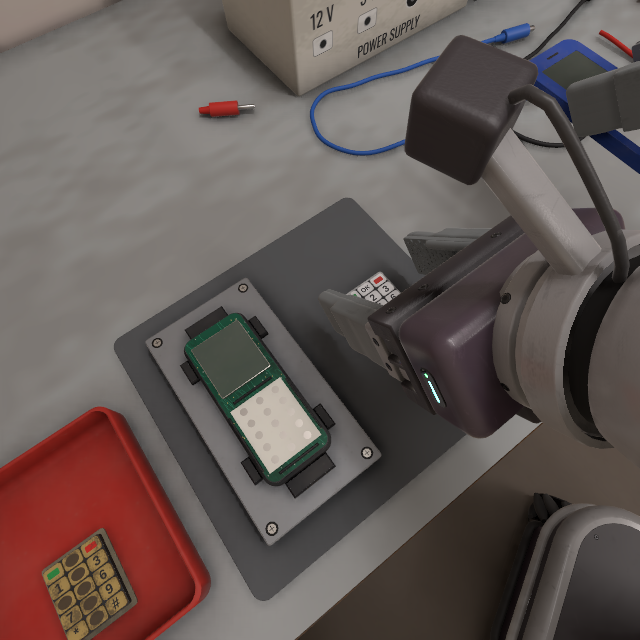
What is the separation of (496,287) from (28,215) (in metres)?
0.379

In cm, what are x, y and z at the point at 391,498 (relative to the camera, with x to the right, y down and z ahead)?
(4.4, 11.1, 25.9)

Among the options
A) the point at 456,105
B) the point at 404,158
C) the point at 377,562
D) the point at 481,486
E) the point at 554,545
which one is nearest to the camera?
the point at 456,105

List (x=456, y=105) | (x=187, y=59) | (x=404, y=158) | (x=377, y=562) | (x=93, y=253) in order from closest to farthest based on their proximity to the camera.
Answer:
(x=456, y=105) → (x=377, y=562) → (x=93, y=253) → (x=404, y=158) → (x=187, y=59)

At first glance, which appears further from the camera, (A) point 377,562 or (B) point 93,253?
(B) point 93,253

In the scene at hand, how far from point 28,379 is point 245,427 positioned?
0.555 feet

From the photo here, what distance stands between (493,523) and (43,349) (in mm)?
1001

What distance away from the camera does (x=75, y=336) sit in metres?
0.308

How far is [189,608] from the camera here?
21.8cm

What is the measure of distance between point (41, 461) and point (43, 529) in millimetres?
40

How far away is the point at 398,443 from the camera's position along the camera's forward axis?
0.270 m

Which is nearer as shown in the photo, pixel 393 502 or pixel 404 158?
pixel 393 502

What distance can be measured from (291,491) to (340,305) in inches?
4.42

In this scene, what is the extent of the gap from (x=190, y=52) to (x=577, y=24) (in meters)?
0.399

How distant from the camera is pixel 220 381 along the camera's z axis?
26.1 cm

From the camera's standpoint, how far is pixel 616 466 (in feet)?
3.297

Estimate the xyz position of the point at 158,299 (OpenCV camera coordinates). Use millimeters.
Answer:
(-123, -16, 318)

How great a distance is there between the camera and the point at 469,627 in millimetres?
889

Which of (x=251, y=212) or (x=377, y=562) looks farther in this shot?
(x=251, y=212)

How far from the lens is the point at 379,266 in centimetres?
32.1

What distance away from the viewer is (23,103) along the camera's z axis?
40.6 centimetres

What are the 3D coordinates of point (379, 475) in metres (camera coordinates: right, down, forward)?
(0.037, 0.098, 0.262)

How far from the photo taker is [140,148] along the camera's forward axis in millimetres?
379
